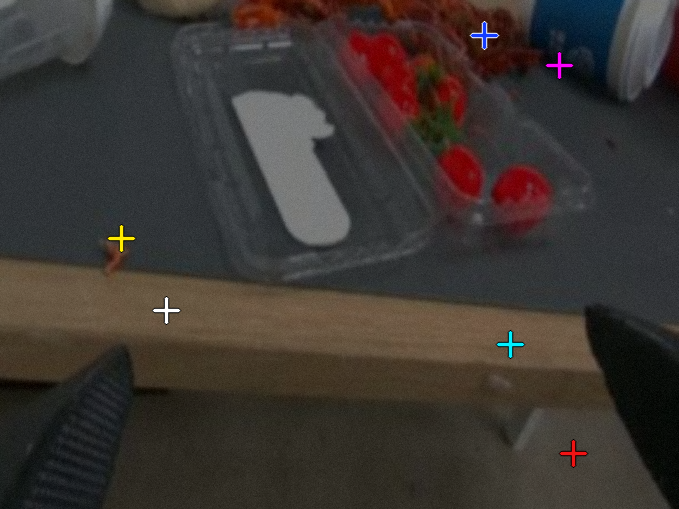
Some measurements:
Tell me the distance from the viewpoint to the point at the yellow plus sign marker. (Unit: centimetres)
Roughly 24.3 centimetres.
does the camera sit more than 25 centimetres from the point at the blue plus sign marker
yes
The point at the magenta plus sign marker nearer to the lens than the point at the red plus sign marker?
yes
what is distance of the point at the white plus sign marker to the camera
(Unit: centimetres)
The depth is 22.2 centimetres.
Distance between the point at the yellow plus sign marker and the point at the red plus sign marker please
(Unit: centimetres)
About 127.6 centimetres, straight-line.
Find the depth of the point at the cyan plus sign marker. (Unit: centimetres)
That's 25.6 centimetres.
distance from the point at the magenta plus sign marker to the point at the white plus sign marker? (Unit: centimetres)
46.1 centimetres
